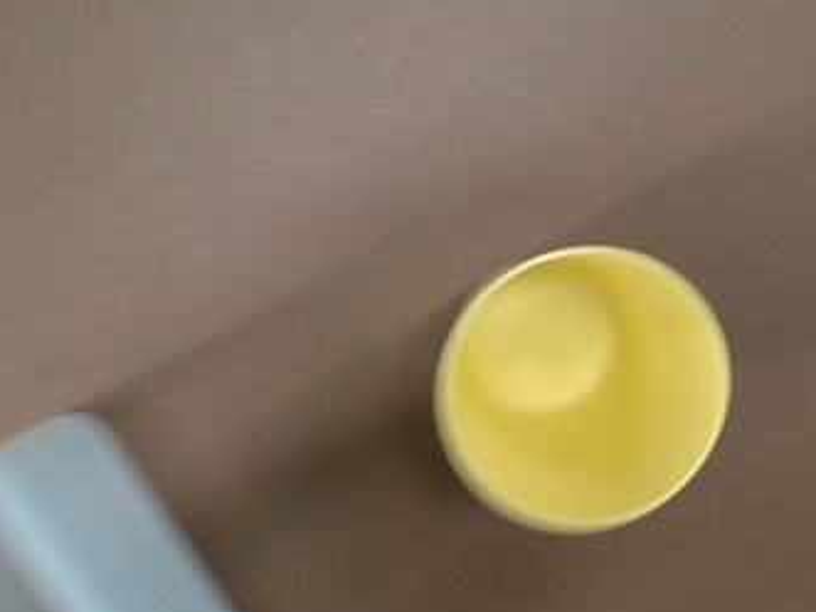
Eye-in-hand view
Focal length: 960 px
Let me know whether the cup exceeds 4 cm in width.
Yep.
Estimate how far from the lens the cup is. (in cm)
33.7
